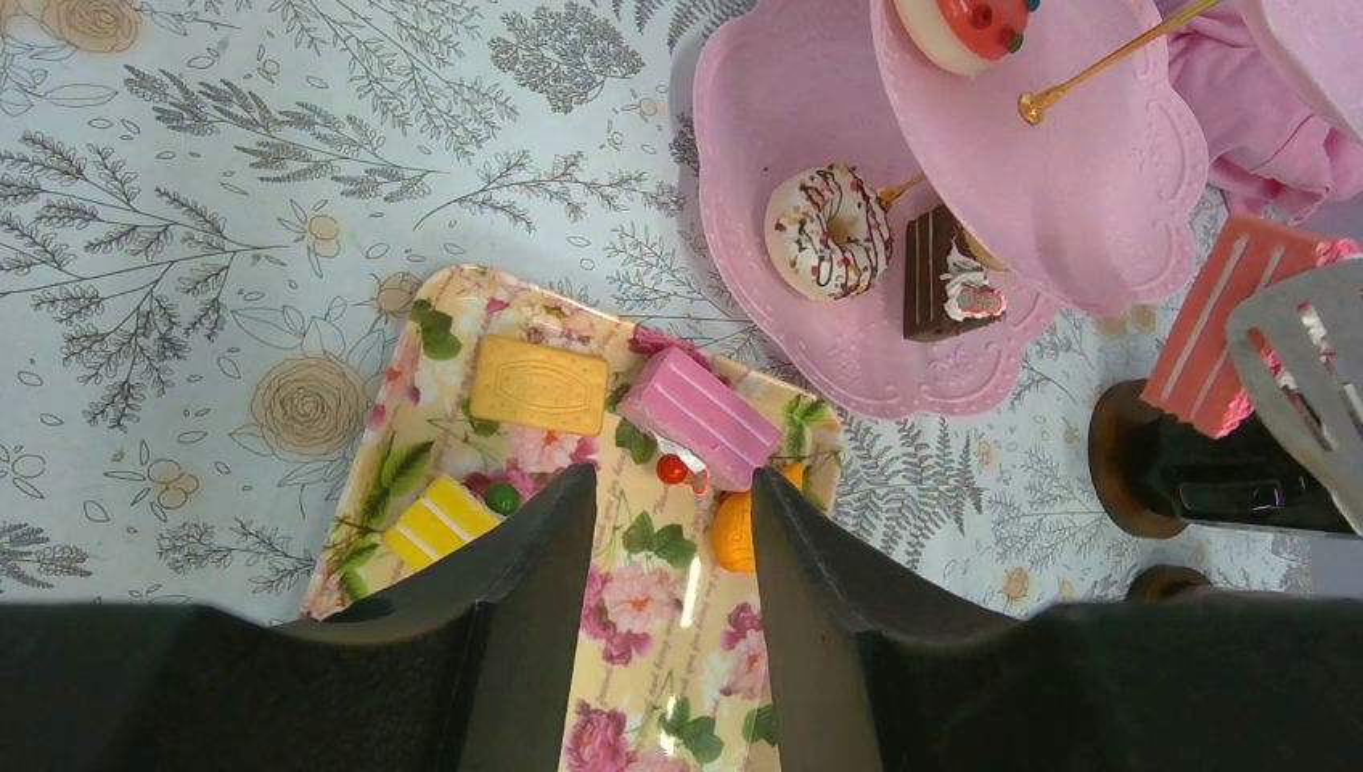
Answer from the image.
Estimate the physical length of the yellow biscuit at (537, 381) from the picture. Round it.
5 cm.
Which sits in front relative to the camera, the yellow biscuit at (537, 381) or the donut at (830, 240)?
The yellow biscuit.
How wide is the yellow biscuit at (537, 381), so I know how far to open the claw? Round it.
3 cm.
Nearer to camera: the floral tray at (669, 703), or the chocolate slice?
The floral tray.
